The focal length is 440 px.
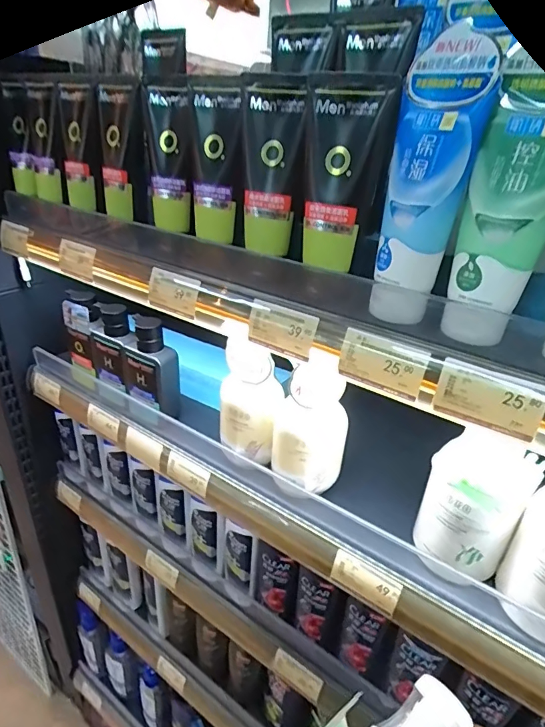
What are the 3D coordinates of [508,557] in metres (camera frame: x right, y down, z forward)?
(0.202, 0.166, 0.376)

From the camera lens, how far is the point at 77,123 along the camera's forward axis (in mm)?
456

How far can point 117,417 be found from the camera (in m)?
0.596

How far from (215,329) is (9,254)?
1.132 feet

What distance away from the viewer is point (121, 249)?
0.473 metres

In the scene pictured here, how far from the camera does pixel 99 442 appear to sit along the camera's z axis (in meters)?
0.669

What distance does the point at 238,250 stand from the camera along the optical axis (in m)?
0.396

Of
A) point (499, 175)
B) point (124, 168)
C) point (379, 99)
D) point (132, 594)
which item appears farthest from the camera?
point (132, 594)

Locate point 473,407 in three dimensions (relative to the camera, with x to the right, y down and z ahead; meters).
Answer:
(0.137, 0.030, 0.297)

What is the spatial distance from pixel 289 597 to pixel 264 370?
0.294 meters

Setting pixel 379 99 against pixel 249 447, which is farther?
pixel 249 447

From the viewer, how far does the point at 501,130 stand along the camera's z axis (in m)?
0.266

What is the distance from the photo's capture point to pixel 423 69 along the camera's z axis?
0.934 ft

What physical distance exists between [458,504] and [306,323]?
0.643 feet

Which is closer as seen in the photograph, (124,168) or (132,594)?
(124,168)

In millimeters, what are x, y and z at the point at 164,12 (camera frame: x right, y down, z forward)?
(-147, -479, 599)

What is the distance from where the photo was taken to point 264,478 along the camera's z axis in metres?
0.484

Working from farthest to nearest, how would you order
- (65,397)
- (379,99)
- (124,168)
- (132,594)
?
(132,594) → (65,397) → (124,168) → (379,99)

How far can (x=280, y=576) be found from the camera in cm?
53.0

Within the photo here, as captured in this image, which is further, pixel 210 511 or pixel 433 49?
pixel 210 511

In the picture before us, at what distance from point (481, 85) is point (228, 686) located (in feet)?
2.771

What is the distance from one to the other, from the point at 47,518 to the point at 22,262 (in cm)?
49.4

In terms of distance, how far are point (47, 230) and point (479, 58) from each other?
48.9 centimetres
